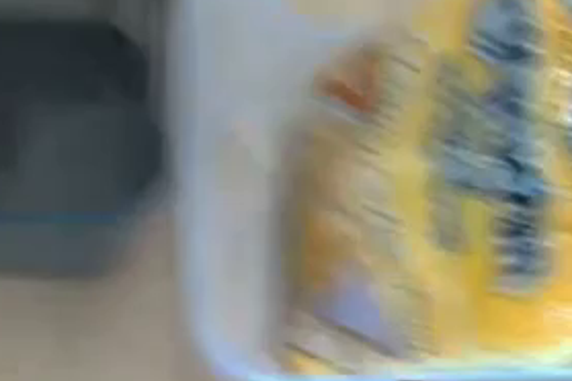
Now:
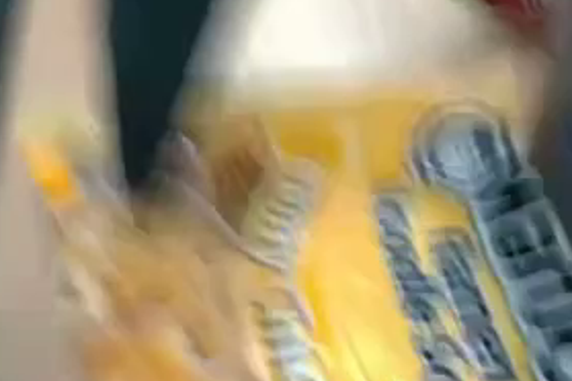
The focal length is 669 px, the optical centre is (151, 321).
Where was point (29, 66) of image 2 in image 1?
out of view
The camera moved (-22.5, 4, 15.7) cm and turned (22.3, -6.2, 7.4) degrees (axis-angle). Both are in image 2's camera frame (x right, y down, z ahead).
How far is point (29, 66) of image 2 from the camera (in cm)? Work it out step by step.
Same point in image 1: out of view, so can't triangulate
Depth: about 22.9 cm
